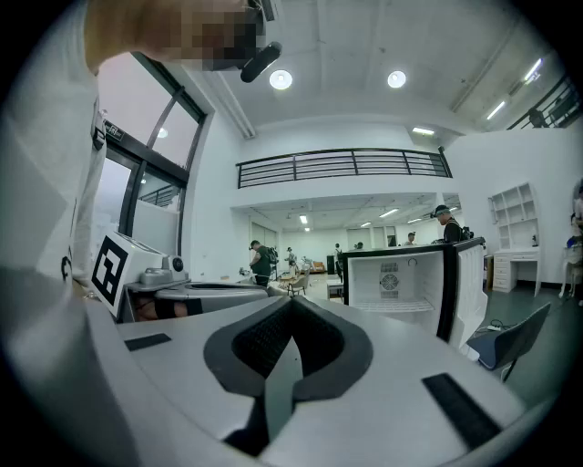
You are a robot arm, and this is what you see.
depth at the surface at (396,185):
2745 mm
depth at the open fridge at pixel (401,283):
586 mm
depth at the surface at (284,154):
3421 mm
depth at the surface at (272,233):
5719 mm
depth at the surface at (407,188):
2684 mm
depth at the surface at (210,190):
2693 mm
